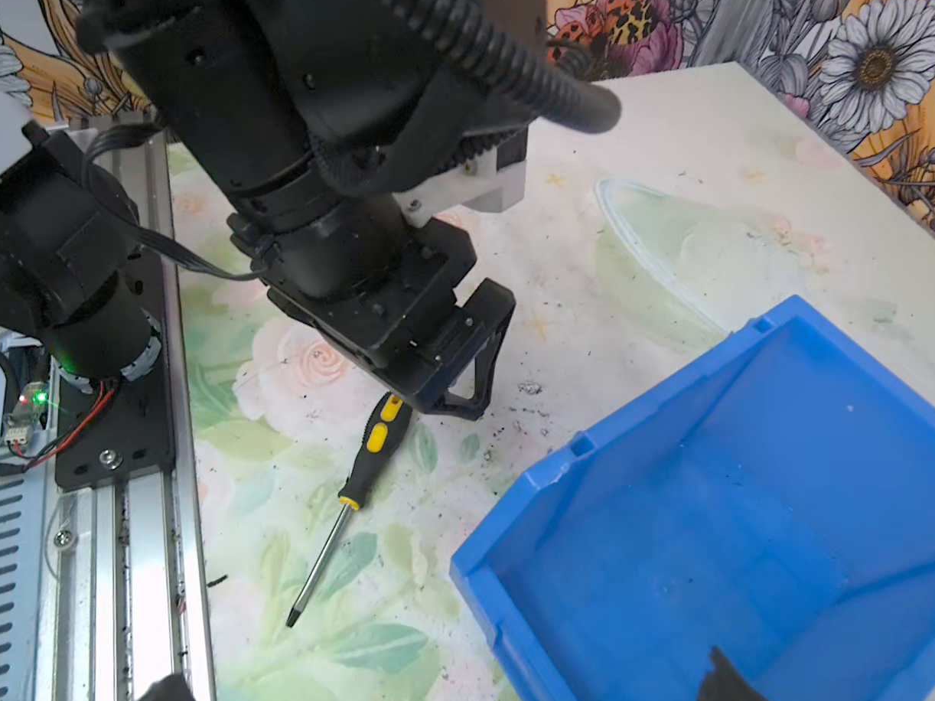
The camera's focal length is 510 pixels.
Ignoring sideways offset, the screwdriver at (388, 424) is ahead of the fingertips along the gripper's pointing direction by 0.237 m.
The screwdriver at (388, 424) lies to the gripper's left.
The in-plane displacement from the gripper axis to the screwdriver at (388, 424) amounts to 0.036 m left and 0.076 m down.
